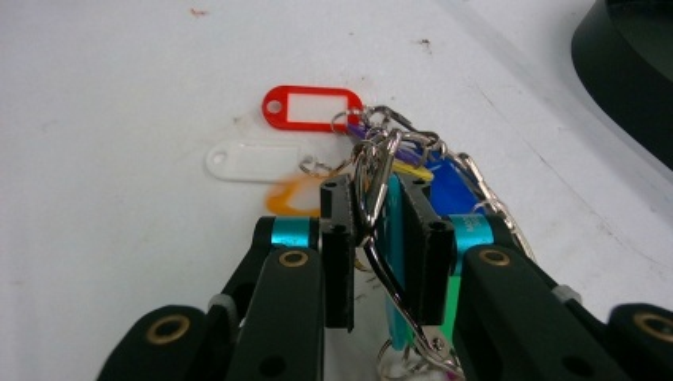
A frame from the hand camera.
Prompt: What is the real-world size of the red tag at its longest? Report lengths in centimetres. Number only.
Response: 4.1

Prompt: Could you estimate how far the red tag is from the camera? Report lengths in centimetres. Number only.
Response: 16.7

